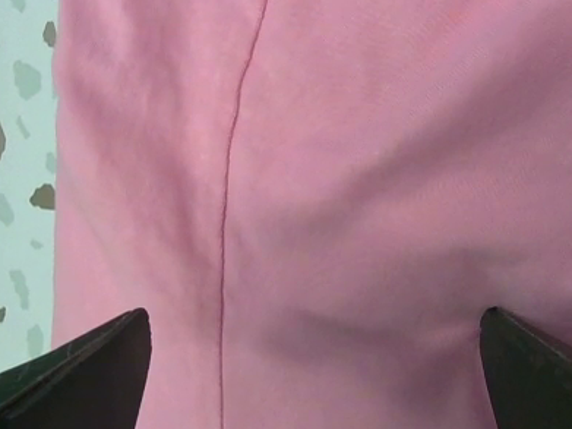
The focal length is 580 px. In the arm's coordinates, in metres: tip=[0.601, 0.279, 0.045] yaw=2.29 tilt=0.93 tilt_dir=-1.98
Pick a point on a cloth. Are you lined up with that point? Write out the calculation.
Cloth: at (362, 120)
Where the gripper would land, going straight down: (359, 309)
Gap right in the picture ≈ 0.001 m
Gap up in the picture ≈ 0.055 m
Picture right, in the arm's axes = (cos(yaw), sin(yaw)) = (cos(2.29), sin(2.29)) = (-0.659, 0.752)
Picture up, in the arm's axes = (-sin(yaw), cos(yaw)) = (-0.752, -0.659)
Move = gap right * picture right + gap up * picture up = 0.001 * (-0.659, 0.752) + 0.055 * (-0.752, -0.659) = (-0.042, -0.035) m
Target = tip + move = (0.601, 0.279) + (-0.042, -0.035) = (0.559, 0.244) m
Length of the move = sqrt((-0.042)^2 + (-0.035)^2) = 0.055 m
Lined up (within 0.02 m)? 0.055 >= 0.02, so no
